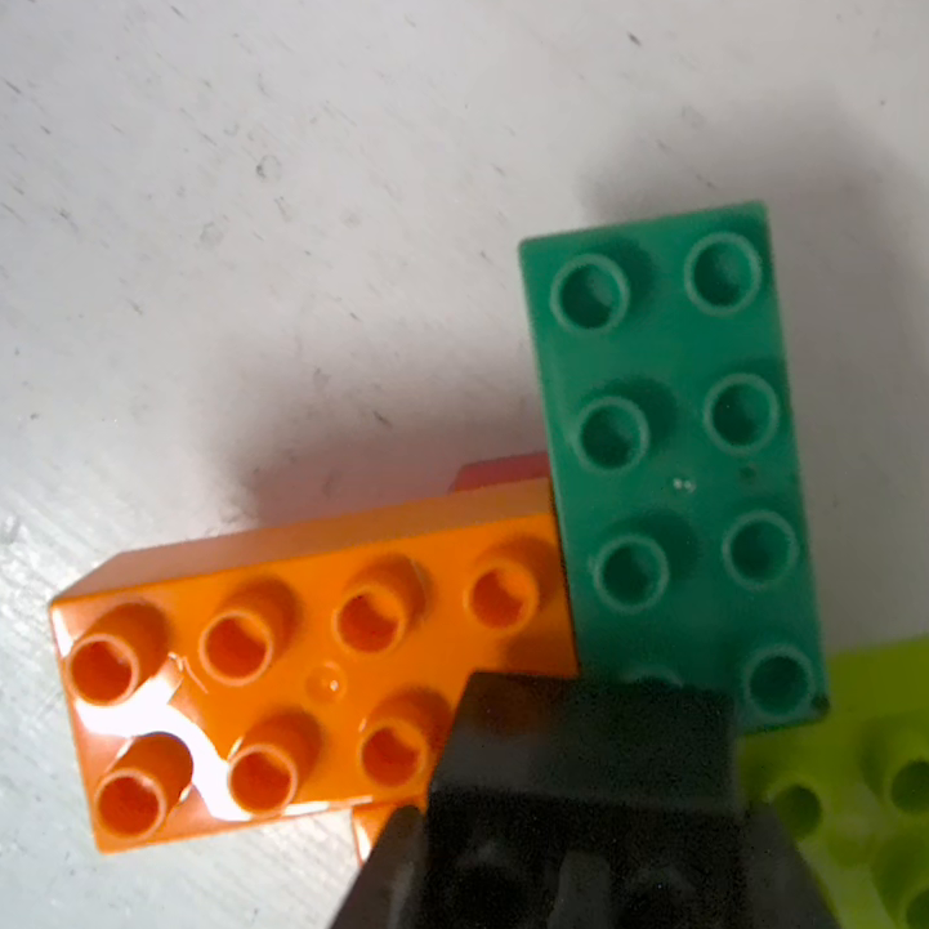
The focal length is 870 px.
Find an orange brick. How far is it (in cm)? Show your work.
Position in the image: (267, 661)
Endpoints: (71, 713), (569, 621)
Apparent span = sqrt((569 - 71)**2 + (713 - 621)**2) = 506 px
True span ~ 6.3 cm
Depth = focal length * true span / apparent span = 870 * 6.3 / 506 = 10.8 cm
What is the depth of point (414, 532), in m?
0.110
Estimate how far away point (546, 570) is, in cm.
11.0
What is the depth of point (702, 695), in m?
0.105
